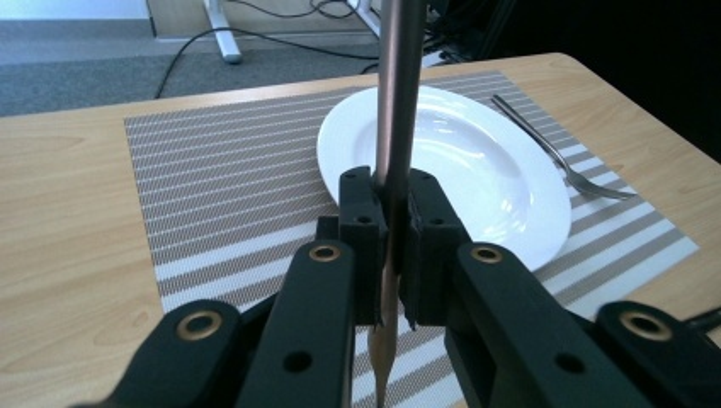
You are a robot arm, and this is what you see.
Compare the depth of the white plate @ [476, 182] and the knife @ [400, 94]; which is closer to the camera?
the knife
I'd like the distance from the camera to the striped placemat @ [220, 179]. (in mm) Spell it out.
two hundred eighty-eight millimetres
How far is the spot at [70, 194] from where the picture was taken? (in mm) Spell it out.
two hundred fifty-five millimetres
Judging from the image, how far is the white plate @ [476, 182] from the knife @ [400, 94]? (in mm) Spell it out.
two hundred seventy millimetres
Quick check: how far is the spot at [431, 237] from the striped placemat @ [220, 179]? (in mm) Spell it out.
two hundred forty-six millimetres
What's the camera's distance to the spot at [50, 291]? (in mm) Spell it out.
two hundred thirteen millimetres
